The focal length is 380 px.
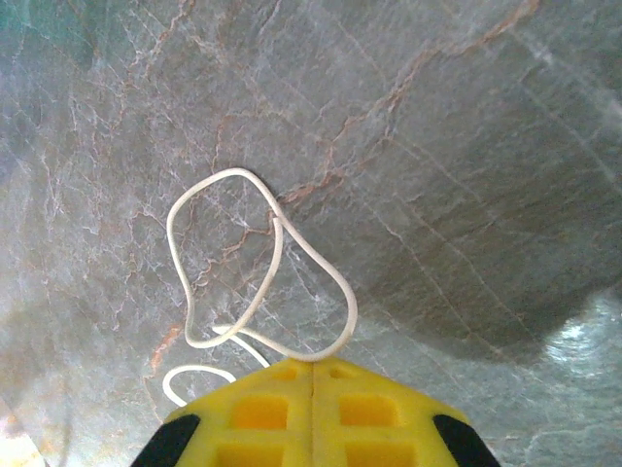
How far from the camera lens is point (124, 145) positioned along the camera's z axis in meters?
0.131

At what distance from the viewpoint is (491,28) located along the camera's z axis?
0.204 feet

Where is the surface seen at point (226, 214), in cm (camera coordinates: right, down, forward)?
(-2.7, -0.5, 11.6)

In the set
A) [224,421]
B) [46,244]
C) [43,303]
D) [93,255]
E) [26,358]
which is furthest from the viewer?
[26,358]

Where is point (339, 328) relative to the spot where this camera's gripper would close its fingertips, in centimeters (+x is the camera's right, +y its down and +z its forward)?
(0.7, -0.7, 1.6)

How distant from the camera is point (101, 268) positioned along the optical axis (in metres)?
0.181

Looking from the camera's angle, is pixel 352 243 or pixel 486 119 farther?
pixel 352 243

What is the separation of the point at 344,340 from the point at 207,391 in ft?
0.322

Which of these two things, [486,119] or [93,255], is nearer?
[486,119]

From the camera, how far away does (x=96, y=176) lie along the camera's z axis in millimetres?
150

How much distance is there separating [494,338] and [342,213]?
0.146 ft

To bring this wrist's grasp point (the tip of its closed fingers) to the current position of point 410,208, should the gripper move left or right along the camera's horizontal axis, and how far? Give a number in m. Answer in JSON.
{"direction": "right", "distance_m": 0.020}

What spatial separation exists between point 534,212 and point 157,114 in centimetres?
10.5

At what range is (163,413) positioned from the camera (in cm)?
21.4

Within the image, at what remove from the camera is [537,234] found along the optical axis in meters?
0.071

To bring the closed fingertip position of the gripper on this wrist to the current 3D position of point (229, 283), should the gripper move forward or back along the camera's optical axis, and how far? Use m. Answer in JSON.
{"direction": "forward", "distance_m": 0.036}

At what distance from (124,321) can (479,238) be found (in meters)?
0.178

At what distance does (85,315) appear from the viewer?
22.0 centimetres

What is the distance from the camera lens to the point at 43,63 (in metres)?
0.138

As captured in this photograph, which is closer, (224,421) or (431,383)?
(224,421)

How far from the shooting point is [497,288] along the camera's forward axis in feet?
0.260

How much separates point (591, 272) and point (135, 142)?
5.15 inches

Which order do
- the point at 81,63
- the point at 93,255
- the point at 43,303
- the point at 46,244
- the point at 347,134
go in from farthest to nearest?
the point at 43,303, the point at 46,244, the point at 93,255, the point at 81,63, the point at 347,134

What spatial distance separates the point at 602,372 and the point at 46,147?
0.673 feet

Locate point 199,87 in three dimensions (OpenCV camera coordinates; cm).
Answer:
(-3.1, -3.9, 10.2)

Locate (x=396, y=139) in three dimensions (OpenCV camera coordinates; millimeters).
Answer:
(17, -19, 79)

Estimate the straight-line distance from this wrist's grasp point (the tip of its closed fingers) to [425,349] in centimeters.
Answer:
2.8
